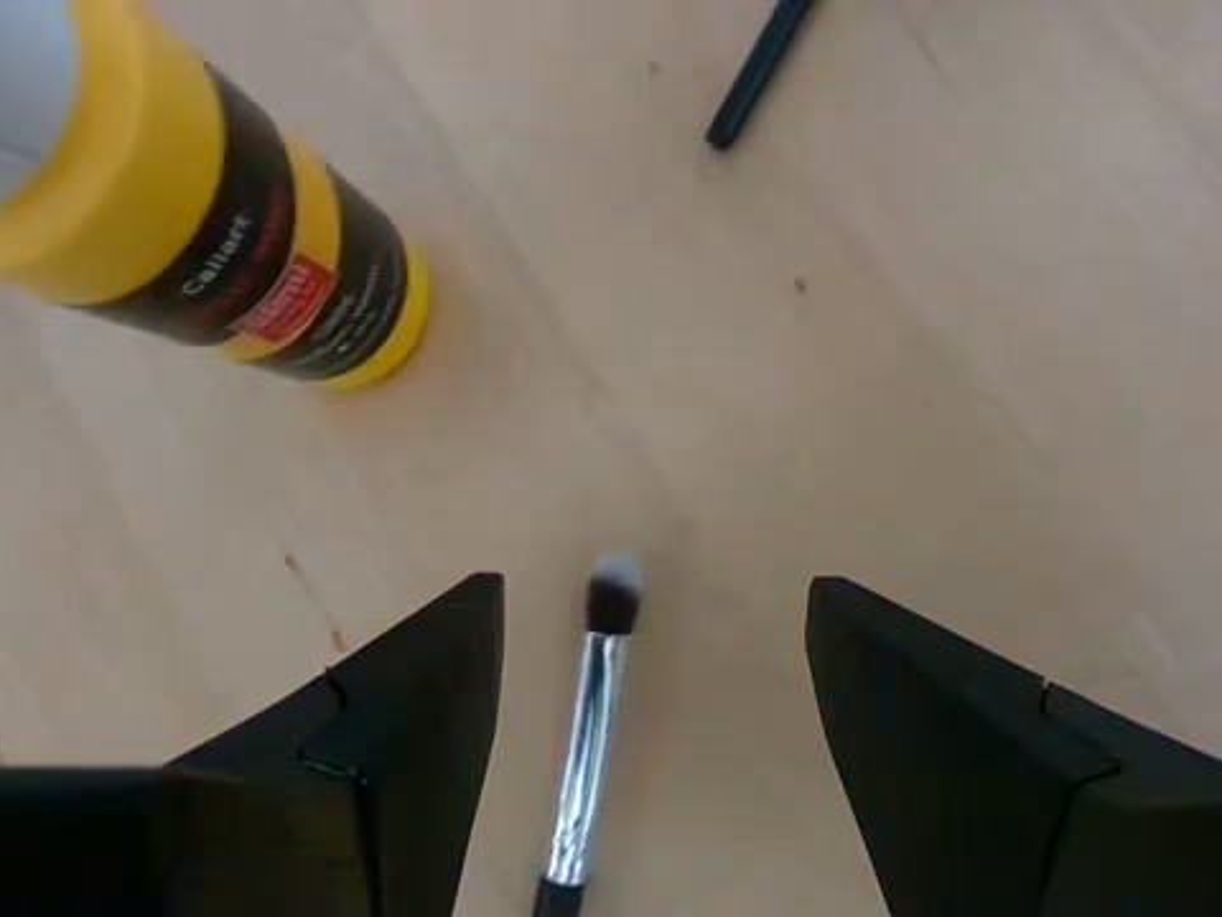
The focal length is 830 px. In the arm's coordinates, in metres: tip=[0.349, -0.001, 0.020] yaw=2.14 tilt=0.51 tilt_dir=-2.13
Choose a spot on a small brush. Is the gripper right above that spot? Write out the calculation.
Small brush: at (617, 571)
Spot straight below the gripper: (678, 599)
Error right in the image ≈ -0.010 m
Error up in the image ≈ 0.004 m
Image right, in the arm's axes = (cos(yaw), sin(yaw)) = (cos(2.14), sin(2.14)) = (-0.539, 0.842)
Image up, in the arm's axes = (-sin(yaw), cos(yaw)) = (-0.842, -0.539)
Move = error right × image right + error up × image up = -0.010 × (-0.539, 0.842) + 0.004 × (-0.842, -0.539) = (0.002, -0.011) m
Target = tip + move = (0.349, -0.001) + (0.002, -0.011) = (0.351, -0.012) m
Distance to move = √(0.002² + (-0.011)²) = 0.011 m
Lined up (within 0.02 m)? 0.011 < 0.02, so yes
